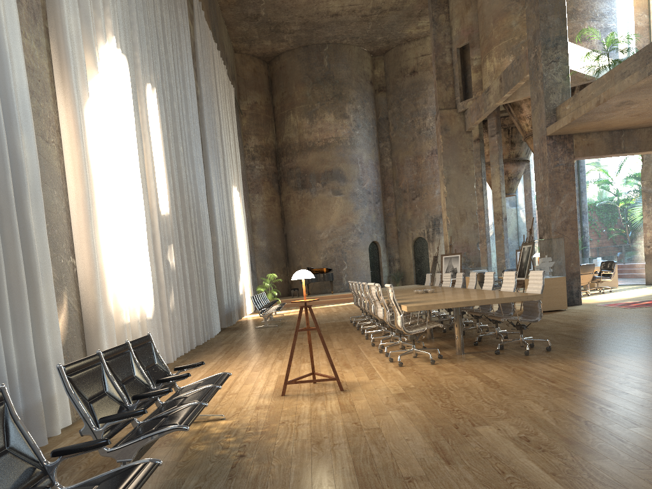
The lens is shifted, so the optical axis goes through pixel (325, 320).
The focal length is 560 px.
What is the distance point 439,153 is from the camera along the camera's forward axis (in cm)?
1975

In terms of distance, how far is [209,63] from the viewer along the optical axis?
15.8 m

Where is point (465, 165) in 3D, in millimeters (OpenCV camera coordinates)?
(4842, -5367, 19384)

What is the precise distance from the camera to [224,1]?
20.6 m

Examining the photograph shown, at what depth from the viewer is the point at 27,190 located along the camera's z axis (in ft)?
14.8

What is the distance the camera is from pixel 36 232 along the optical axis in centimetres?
471

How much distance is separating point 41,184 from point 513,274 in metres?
6.00

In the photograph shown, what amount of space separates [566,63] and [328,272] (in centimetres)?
1432

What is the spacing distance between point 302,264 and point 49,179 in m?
21.3

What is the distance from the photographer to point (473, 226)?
1956 cm

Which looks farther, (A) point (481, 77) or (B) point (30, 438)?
(A) point (481, 77)

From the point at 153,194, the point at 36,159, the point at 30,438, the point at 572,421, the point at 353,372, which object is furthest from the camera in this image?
the point at 153,194

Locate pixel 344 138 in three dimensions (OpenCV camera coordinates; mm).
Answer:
(831, -8315, 25609)

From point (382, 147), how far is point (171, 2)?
1753cm

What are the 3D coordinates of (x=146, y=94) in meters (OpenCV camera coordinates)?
(-2.75, -3.46, 8.58)

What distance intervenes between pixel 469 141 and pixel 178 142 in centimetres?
1213

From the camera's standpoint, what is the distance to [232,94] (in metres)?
21.2

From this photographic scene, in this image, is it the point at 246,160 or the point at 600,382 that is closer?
the point at 600,382

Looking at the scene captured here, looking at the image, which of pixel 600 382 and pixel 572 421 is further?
pixel 600 382

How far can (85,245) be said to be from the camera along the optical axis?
5.81 meters

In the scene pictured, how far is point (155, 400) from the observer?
4323 mm

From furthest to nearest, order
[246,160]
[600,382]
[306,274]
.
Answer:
[246,160]
[306,274]
[600,382]

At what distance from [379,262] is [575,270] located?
48.5 feet
